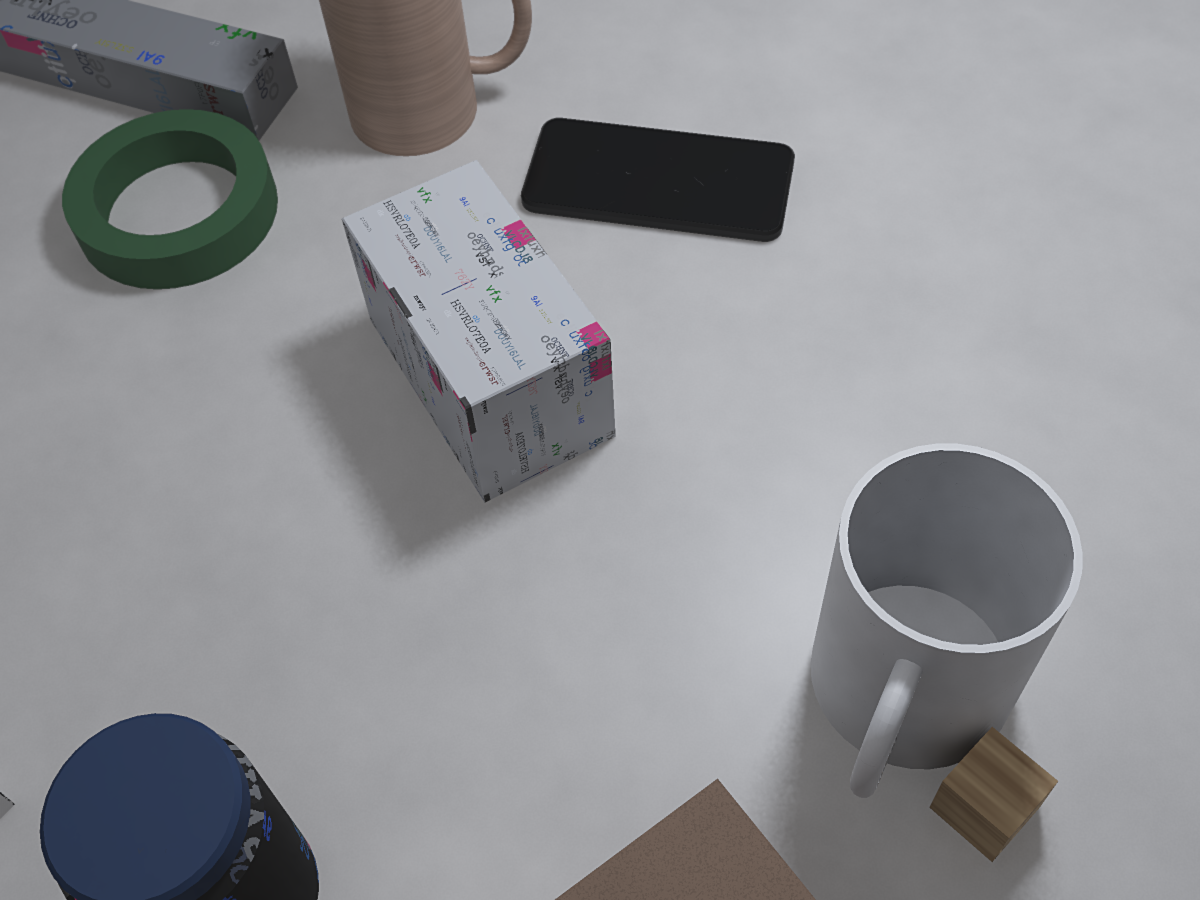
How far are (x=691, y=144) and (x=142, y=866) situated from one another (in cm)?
47.5

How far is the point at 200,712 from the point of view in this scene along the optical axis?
0.584 m

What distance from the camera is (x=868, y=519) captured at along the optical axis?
1.751 feet

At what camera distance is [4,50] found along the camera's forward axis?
792 mm

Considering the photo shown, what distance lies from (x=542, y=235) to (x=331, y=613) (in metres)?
0.238

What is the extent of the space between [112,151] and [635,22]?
1.016ft

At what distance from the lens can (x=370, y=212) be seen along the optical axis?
63.3 cm

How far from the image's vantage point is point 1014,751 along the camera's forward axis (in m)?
0.528

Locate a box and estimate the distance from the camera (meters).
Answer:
(484, 328), 0.593 meters

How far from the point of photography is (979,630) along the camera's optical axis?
586mm

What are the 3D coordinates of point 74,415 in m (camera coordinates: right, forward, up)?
(-0.259, 0.672, 0.017)

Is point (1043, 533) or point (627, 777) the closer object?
point (1043, 533)

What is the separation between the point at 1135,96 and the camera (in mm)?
764

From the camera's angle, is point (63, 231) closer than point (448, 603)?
No

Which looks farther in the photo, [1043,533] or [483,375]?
[483,375]

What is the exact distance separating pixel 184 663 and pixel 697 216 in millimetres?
340

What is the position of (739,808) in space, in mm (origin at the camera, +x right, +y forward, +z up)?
(52, 513, -135)

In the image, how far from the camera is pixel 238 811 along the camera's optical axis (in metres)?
0.444
